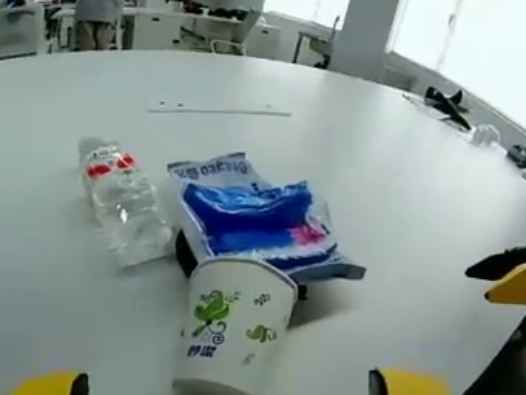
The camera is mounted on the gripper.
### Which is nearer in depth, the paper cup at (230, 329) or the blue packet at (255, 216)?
The paper cup

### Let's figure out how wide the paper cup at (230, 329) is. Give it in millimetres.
59 millimetres

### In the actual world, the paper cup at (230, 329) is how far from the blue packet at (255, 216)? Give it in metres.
0.116 metres

